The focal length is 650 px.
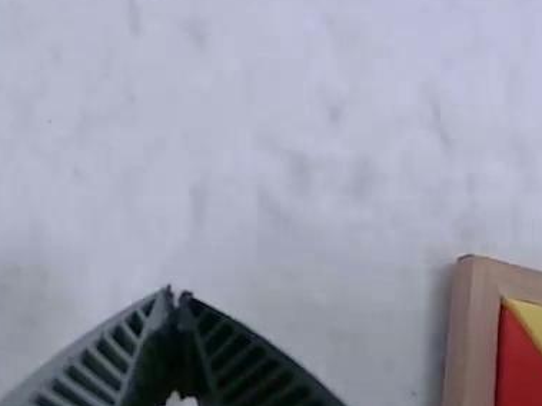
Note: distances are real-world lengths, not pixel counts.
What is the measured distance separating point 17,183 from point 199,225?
0.044 metres

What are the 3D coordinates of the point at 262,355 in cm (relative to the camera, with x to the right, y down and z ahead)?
(-0.2, 2.5, 11.0)

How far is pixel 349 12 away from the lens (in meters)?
0.182

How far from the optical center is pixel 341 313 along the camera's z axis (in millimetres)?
161

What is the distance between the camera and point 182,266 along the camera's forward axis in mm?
152

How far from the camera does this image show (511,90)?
190 millimetres

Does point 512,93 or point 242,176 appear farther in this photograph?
point 512,93

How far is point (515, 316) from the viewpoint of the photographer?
0.164 metres

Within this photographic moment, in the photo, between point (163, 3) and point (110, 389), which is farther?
point (163, 3)

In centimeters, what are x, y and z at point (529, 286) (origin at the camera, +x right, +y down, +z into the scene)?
(6.3, 2.0, 16.8)

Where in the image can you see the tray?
(465,380)

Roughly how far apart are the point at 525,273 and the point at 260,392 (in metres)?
0.093

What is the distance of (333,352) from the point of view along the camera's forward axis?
0.158 meters

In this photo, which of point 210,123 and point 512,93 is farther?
point 512,93

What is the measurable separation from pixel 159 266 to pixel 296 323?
0.116 ft

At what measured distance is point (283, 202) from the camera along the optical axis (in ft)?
0.535

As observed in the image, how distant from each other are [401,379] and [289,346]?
29mm

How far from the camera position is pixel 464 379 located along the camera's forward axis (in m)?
0.156
